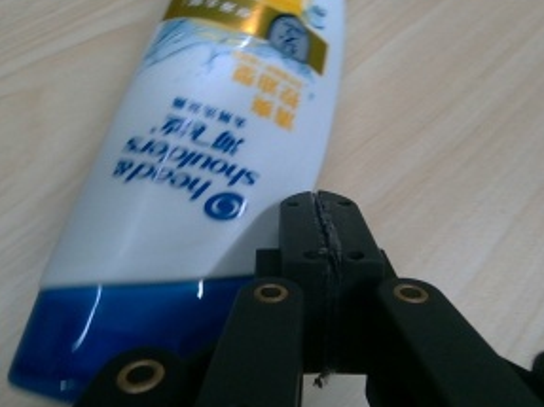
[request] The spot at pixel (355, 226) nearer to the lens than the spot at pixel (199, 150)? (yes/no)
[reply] Yes
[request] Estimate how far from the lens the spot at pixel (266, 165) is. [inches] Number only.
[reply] 4.6
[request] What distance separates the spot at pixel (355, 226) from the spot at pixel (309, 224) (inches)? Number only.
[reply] 0.4
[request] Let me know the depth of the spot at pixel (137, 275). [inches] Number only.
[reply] 4.0
